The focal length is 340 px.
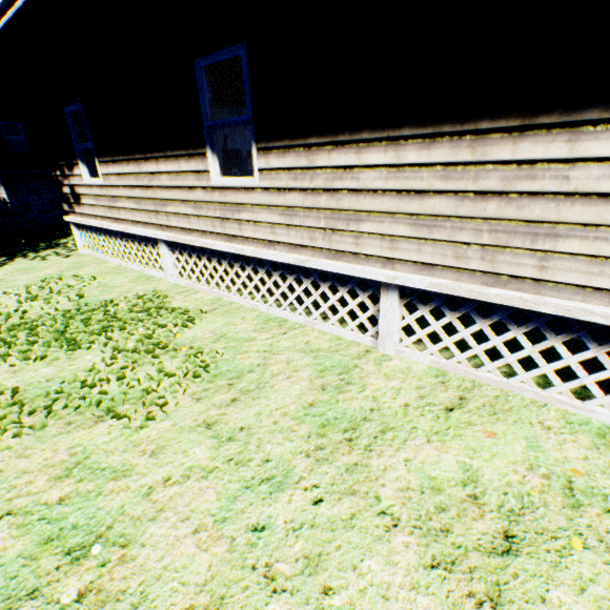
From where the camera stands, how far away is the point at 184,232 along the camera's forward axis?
243 inches

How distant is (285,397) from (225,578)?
1701 millimetres

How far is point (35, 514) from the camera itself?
94.5 inches

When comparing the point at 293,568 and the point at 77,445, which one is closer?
the point at 293,568

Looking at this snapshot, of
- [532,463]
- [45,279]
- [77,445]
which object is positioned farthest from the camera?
[45,279]

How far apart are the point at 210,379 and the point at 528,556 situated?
3.13 m

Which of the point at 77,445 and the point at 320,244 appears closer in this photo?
the point at 77,445

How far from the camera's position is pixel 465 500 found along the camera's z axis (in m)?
2.40

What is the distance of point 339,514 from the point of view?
2334 mm

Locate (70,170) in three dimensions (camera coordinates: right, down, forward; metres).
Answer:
(-5.93, -3.40, 8.46)

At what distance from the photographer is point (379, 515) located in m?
2.32

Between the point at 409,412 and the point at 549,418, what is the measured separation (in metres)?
1.25

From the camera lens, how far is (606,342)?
114 inches

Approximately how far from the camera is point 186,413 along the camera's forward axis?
3342 millimetres

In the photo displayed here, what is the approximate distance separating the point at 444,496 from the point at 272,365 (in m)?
2.26

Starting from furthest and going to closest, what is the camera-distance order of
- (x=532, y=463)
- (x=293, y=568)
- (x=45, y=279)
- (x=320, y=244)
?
(x=45, y=279) > (x=320, y=244) > (x=532, y=463) > (x=293, y=568)

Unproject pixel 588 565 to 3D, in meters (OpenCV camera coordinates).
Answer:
(1.68, 1.54, 2.01)

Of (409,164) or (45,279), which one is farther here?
(45,279)

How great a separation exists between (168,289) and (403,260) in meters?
4.90

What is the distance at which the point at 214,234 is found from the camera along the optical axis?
5619 millimetres

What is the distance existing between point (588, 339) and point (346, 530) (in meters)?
2.59

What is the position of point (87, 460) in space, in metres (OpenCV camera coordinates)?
(-1.87, 1.33, 2.85)

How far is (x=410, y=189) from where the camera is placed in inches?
133
